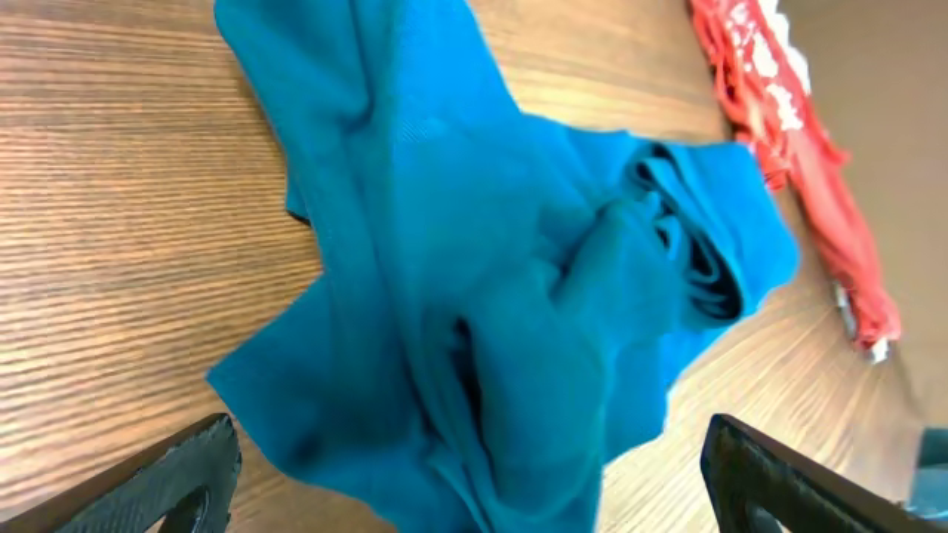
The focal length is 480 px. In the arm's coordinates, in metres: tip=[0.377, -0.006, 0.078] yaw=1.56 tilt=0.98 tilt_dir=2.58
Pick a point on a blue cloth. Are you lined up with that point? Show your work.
Blue cloth: at (436, 363)
Where the gripper would land if lowered straight down: (308, 433)
Gap right in the image ≈ 0.040 m
Gap up in the image ≈ 0.026 m
Image right, in the arm's axes = (cos(yaw), sin(yaw)) = (cos(1.56), sin(1.56)) = (0.011, 1.000)
Image up, in the arm's axes = (-sin(yaw), cos(yaw)) = (-1.000, 0.011)
Move = gap right × image right + gap up × image up = 0.040 × (0.011, 1.000) + 0.026 × (-1.000, 0.011) = (-0.026, 0.040) m
Target = tip + move = (0.377, -0.006) + (-0.026, 0.040) = (0.351, 0.034) m
Distance to move = √((-0.026)² + 0.040²) = 0.048 m
Lined up (within 0.02 m)? 0.048 ≥ 0.02, so no
